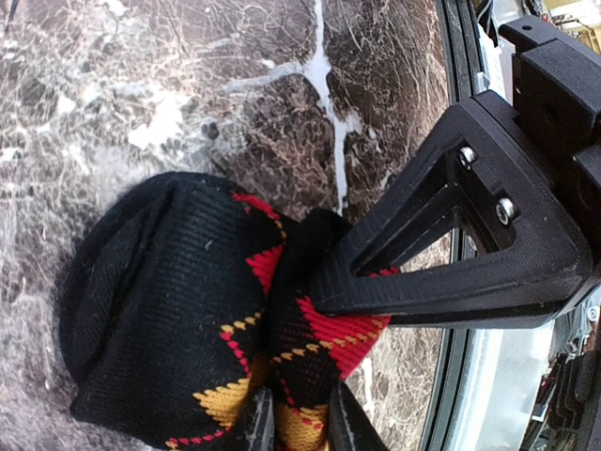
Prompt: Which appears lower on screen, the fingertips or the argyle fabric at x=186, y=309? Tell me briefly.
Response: In the image, the fingertips appear lower than the argyle fabric at x=186, y=309.

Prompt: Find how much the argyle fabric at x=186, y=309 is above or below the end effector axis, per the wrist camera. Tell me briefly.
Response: You need 34 mm up.

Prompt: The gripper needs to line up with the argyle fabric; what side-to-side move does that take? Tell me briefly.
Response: Just about 29 mm to the left.

